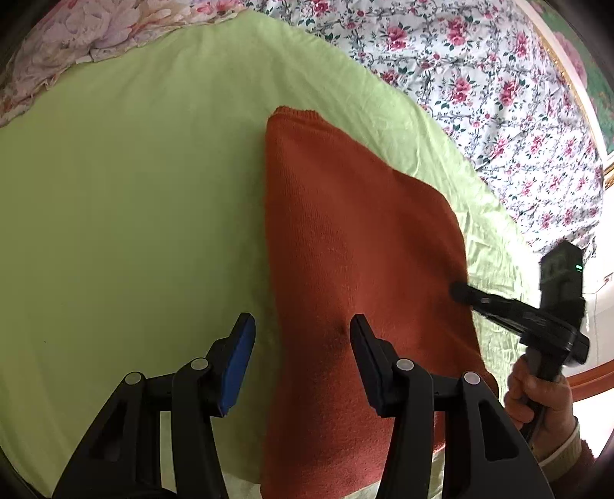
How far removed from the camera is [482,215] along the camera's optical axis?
14.84 inches

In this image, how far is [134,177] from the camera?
0.467 ft

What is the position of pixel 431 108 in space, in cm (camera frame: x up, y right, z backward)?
(27.8, 23.7, -32.8)

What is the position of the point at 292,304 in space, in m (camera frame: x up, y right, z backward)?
(-0.027, -0.006, -0.136)

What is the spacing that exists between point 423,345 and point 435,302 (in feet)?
0.135

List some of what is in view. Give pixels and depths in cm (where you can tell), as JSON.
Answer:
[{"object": "light green sheet", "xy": [134, 215], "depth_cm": 13.7}, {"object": "floral quilt", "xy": [480, 77]}, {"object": "rust-orange knitted garment", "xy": [357, 246], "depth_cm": 16.0}]

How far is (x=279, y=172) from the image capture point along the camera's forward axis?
0.518 ft

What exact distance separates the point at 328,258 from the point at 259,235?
0.063 meters

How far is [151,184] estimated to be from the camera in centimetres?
14.8

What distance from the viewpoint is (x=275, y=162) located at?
161 mm

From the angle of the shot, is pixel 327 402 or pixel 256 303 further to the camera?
pixel 256 303

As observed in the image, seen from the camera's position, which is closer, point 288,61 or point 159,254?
point 159,254

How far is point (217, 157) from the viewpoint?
0.180 m

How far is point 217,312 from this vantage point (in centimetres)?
14.8

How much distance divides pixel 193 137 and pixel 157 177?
0.052m

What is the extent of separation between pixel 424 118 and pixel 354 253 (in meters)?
0.352

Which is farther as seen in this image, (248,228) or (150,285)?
(248,228)

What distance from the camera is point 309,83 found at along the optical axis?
252mm
